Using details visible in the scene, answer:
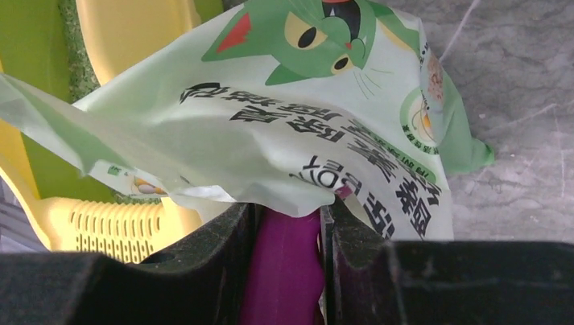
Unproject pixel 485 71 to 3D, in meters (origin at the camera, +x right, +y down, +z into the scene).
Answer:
(0.148, -0.067, 0.248)

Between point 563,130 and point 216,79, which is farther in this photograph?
point 563,130

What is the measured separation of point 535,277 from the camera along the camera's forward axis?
3.2cm

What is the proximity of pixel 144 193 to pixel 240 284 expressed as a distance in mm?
68

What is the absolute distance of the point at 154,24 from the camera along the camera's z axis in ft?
0.798

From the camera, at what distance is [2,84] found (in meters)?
0.132

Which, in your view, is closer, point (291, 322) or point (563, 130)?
point (291, 322)

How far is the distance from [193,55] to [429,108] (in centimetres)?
13.2

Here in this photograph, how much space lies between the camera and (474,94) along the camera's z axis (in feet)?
0.836

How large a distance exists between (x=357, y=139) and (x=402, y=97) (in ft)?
0.149

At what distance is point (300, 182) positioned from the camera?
134 mm

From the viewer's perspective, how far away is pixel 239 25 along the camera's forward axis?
185 mm

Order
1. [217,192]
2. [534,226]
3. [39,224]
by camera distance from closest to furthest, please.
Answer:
1. [217,192]
2. [534,226]
3. [39,224]

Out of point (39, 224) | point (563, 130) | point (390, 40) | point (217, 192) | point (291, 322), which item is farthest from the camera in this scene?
point (39, 224)

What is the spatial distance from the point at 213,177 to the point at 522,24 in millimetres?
237

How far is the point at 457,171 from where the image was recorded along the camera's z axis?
0.817 ft

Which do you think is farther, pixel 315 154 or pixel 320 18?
pixel 320 18

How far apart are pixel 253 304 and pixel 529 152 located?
24.4cm

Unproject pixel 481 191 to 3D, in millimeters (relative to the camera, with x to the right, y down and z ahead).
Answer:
(155, 23, 269)

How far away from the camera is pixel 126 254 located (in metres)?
0.348

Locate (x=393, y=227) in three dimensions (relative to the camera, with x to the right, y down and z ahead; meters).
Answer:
(0.045, 0.027, 0.146)

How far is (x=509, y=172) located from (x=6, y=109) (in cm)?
30.2

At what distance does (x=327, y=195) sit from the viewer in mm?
130
